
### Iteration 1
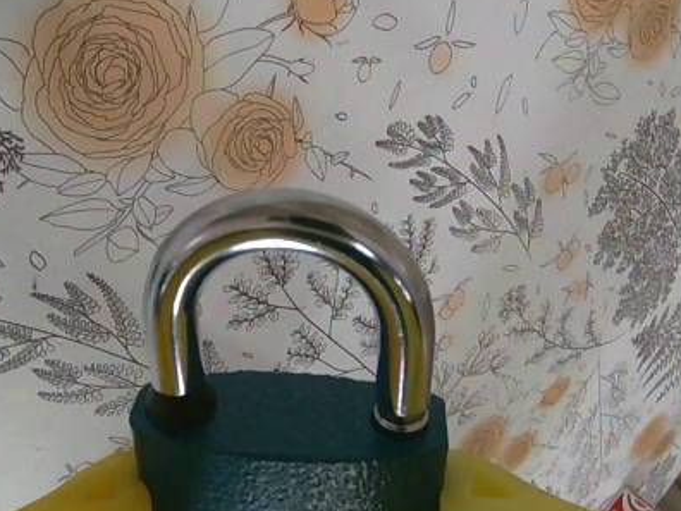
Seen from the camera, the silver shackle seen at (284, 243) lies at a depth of 7.1 cm.
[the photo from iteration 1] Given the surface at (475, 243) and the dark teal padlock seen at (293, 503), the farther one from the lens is the surface at (475, 243).
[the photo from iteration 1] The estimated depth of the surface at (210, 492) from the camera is 7.8 cm.

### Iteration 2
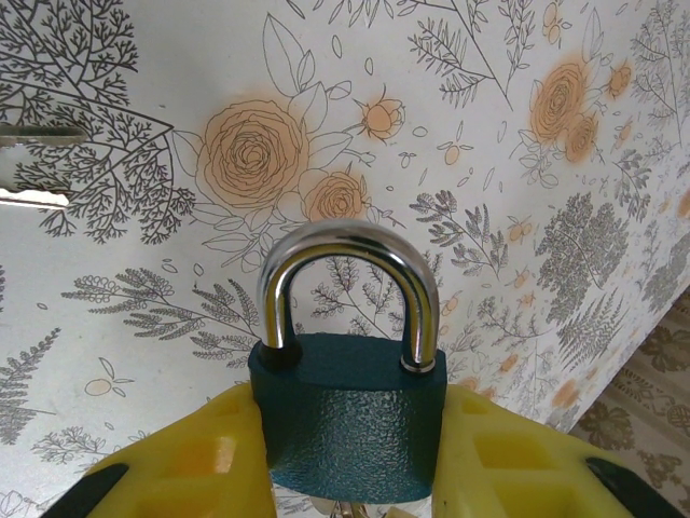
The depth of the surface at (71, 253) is 13.0 cm.
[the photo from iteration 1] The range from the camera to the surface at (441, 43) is 19.8 cm.
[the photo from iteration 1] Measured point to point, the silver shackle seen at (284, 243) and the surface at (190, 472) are 3.0 cm apart.
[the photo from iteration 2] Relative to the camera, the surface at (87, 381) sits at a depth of 15.3 cm.
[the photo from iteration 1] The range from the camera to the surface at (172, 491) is 8.0 cm.
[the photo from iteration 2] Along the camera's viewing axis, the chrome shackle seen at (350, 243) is 7.1 cm out.
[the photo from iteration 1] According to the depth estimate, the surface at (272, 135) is 17.6 cm from the camera.
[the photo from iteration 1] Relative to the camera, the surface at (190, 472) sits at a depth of 7.8 cm.
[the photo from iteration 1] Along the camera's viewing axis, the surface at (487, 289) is 27.3 cm out.
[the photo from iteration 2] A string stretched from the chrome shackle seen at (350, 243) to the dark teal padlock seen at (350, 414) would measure 3.3 cm.
